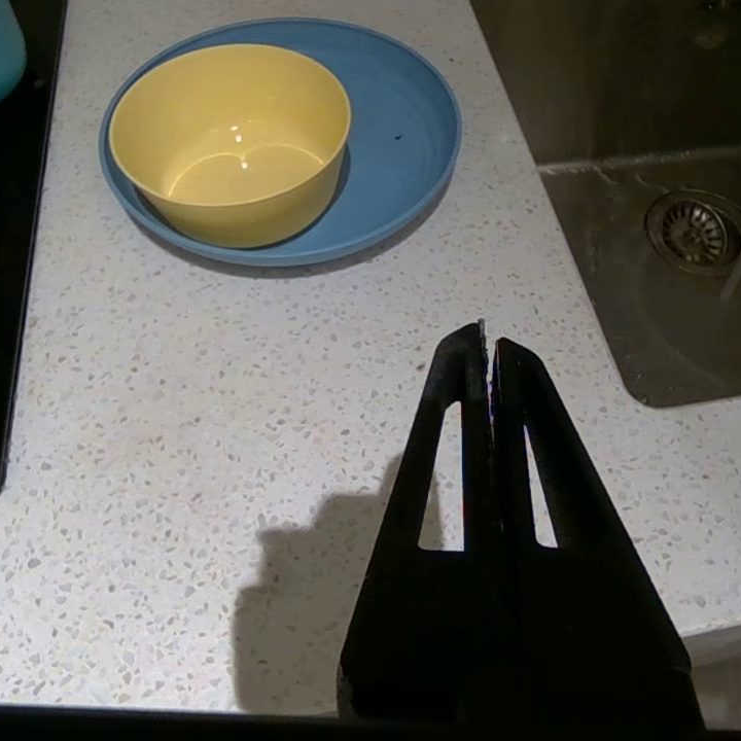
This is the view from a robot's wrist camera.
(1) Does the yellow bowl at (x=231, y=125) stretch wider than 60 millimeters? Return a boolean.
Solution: True
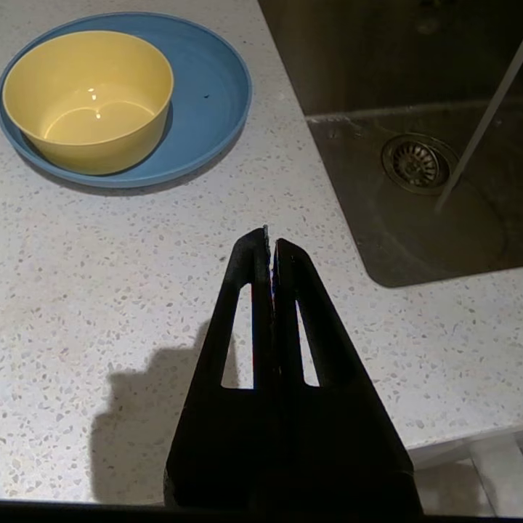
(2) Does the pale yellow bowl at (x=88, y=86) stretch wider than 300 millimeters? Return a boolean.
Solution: False
